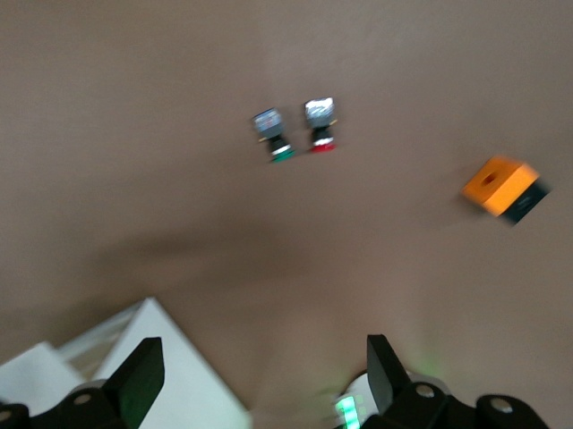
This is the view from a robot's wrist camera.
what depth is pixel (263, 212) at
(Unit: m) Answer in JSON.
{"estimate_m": 0.598}

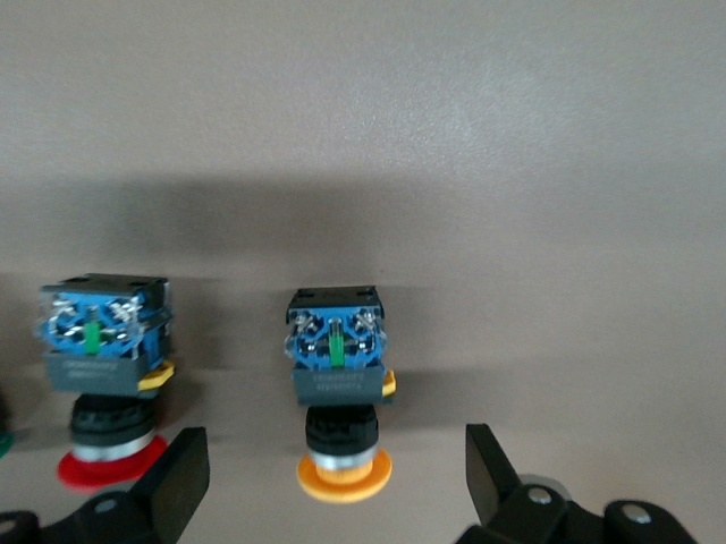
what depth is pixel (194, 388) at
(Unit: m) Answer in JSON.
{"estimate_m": 0.195}

